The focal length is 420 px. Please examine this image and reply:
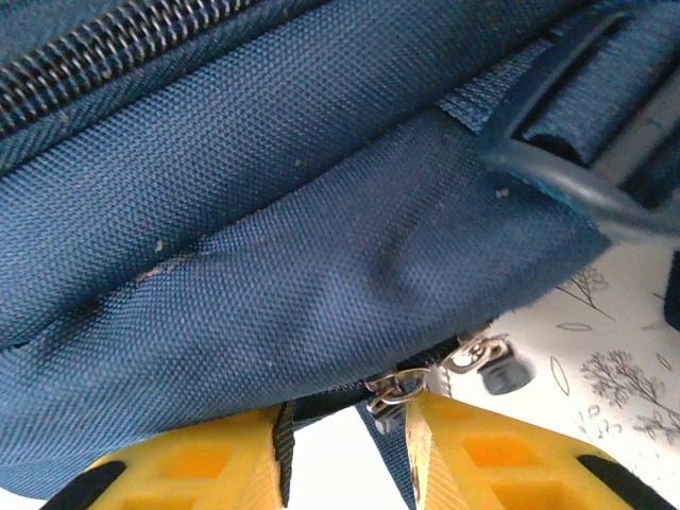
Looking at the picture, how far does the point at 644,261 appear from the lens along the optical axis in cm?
14.6

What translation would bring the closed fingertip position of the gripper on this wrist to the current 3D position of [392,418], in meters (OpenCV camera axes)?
(0.011, 0.004, 0.007)

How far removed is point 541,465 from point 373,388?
3.8cm

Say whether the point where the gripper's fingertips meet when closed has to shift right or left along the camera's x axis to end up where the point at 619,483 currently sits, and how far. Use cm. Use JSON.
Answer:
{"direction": "right", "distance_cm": 3.7}

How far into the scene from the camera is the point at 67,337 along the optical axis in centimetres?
6.2

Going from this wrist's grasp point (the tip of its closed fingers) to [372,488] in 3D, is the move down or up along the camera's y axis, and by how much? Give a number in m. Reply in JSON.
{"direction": "down", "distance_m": 0.059}

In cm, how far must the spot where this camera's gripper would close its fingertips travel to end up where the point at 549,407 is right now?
9.3

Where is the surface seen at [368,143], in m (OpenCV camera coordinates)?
(0.004, -0.018, 0.067)

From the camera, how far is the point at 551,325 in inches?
6.02

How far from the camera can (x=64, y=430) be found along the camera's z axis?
65 millimetres

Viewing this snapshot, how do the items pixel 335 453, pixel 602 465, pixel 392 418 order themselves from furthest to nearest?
pixel 335 453
pixel 392 418
pixel 602 465

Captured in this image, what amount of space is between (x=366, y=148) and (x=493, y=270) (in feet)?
0.091

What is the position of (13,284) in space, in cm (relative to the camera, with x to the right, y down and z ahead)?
(-4.5, 0.4, 5.6)

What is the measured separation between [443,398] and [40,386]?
0.233 ft

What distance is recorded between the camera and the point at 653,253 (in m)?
0.145

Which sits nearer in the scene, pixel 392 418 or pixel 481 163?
pixel 481 163

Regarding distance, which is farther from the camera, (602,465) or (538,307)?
(538,307)

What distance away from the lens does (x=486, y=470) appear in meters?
0.060

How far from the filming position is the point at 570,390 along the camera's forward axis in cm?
14.7

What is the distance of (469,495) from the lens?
5.4 centimetres

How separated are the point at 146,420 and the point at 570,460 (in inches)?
2.58

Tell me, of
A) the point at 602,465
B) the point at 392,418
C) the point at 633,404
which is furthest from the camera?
the point at 633,404

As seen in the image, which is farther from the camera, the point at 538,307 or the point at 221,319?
the point at 538,307

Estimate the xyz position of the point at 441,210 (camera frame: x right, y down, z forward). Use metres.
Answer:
(0.016, -0.007, 0.066)

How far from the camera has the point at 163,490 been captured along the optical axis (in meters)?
0.057
